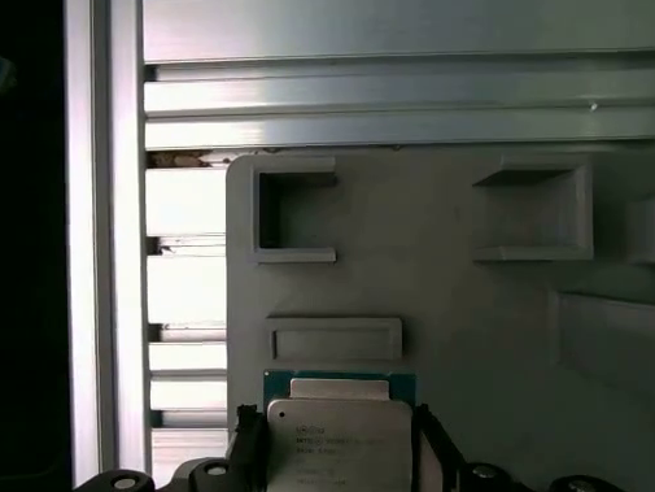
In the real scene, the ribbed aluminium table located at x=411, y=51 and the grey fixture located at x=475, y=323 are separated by 0.13 m, point to point.
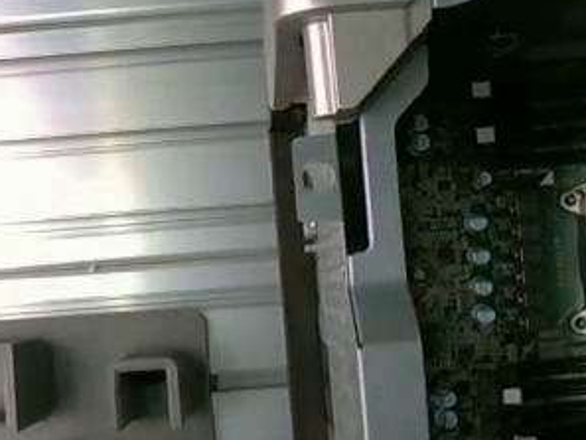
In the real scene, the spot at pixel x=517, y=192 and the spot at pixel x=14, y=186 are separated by 0.24 m, point to point.
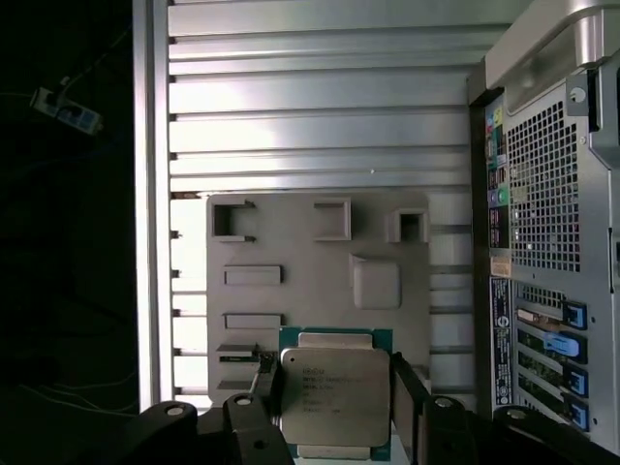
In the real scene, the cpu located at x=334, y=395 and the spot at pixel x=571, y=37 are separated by 0.24 m, point to point.
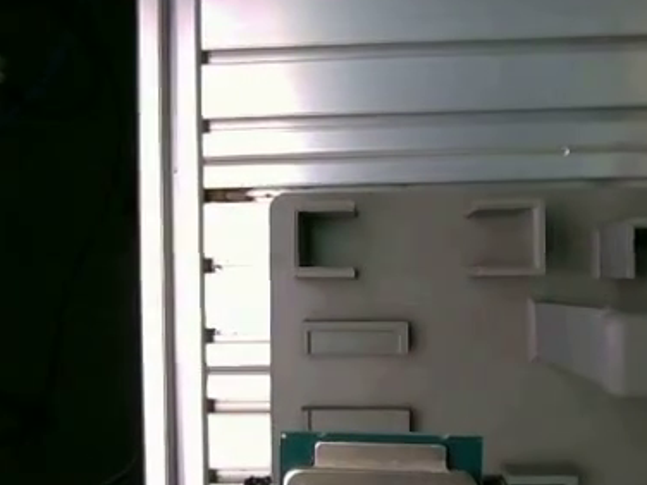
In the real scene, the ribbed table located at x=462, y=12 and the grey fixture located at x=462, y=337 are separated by 0.18 m, point to point.
